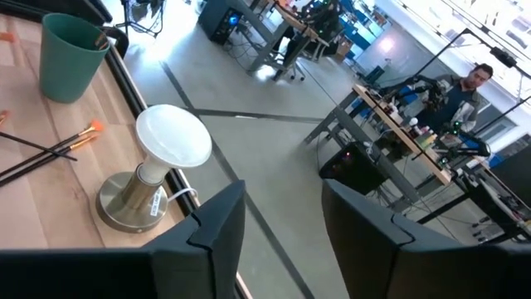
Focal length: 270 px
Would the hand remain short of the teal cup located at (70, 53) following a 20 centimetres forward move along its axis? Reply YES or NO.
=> YES
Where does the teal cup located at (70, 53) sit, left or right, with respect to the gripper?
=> Left, as far as I can tell.
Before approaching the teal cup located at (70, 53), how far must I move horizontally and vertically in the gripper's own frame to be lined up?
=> Move 29.1 centimetres to the left and 4.7 centimetres up.
